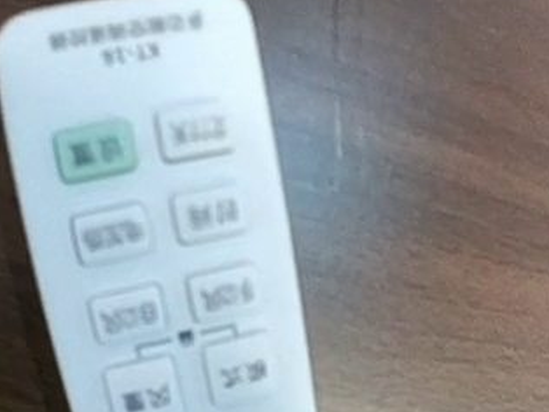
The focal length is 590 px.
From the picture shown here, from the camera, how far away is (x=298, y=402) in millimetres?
84

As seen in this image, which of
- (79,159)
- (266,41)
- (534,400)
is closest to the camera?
(79,159)

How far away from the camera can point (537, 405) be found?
5.06 inches

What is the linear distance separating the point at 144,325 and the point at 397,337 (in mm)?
57

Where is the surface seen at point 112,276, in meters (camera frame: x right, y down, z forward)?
(-0.021, 0.009, 0.075)

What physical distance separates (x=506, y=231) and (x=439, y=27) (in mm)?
45

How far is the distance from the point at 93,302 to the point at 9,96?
0.096ft

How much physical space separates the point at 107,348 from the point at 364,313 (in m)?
0.054

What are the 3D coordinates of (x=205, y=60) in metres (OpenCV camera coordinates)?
(-0.009, -0.020, 0.078)

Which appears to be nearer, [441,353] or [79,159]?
[79,159]

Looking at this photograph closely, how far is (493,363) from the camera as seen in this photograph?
4.82 inches

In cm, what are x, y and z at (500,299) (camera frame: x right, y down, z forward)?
(5.0, 2.0, 12.2)

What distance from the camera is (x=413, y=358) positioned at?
115mm

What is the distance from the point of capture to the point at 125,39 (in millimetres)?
74

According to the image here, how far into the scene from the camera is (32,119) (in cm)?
7.1

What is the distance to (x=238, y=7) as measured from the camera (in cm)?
8.0

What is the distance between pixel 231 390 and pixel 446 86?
0.238ft

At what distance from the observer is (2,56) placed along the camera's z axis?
0.227 ft

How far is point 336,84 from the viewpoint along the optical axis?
10.6cm

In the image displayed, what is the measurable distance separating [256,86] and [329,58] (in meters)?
0.030

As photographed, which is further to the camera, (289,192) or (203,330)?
(289,192)

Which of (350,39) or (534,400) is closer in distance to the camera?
(350,39)

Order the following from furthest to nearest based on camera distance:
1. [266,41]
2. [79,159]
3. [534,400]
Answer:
[534,400] → [266,41] → [79,159]
